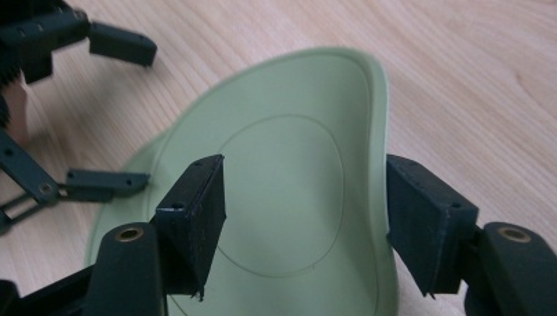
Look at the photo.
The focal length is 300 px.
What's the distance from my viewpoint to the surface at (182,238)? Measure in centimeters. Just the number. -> 7.0
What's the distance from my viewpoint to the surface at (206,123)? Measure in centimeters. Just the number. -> 18.0
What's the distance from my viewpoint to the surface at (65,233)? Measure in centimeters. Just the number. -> 19.8
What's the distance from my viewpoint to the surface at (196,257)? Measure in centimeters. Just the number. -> 7.3
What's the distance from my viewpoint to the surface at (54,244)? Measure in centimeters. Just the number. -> 19.7
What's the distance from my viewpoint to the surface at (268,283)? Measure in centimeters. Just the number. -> 13.5
